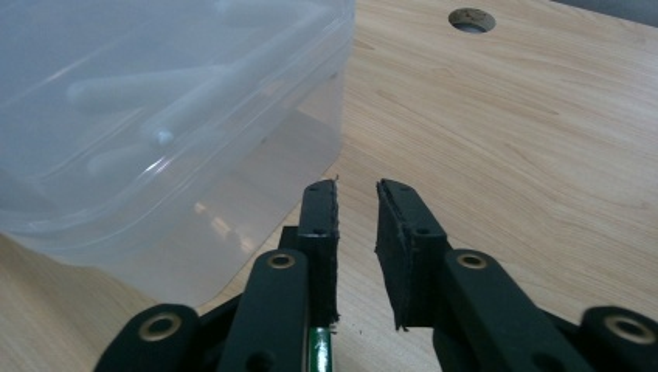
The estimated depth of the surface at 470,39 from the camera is 344 millimeters.
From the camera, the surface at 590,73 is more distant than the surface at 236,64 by 169 millimeters.
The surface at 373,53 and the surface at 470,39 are 103 millimeters apart.
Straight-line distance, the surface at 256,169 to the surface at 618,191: 252 millimeters.
